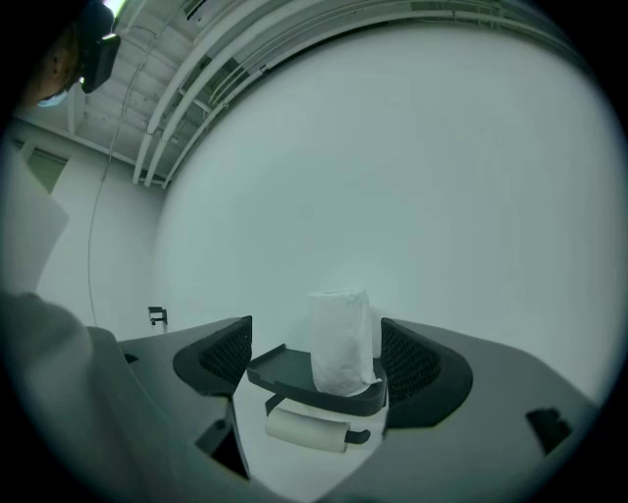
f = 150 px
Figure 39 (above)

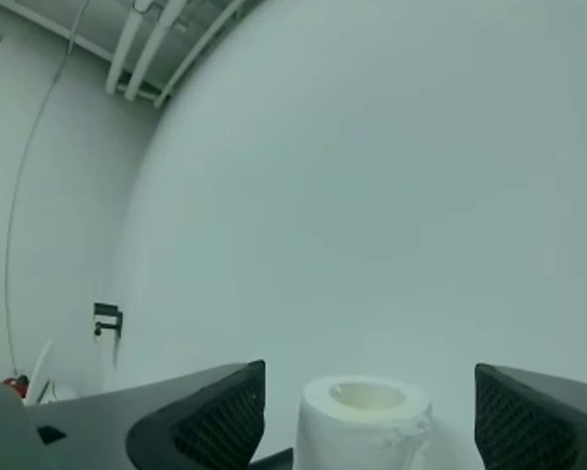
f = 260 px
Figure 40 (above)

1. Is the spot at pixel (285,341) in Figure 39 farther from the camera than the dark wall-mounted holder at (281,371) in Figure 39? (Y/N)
Y
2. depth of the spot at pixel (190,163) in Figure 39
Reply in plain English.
About 39.6 inches from the camera.
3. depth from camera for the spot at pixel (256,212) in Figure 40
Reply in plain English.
Its depth is about 13.4 inches.
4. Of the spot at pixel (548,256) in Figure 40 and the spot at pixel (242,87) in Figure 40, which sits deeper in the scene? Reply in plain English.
I'd go with the spot at pixel (242,87) in Figure 40.
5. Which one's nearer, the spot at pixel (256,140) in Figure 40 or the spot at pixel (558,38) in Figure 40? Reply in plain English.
The spot at pixel (558,38) in Figure 40 sits closer.
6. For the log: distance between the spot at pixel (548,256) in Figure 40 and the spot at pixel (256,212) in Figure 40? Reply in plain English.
Looks like 12.2 inches.
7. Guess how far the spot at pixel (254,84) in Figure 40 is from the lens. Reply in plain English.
21.6 inches.
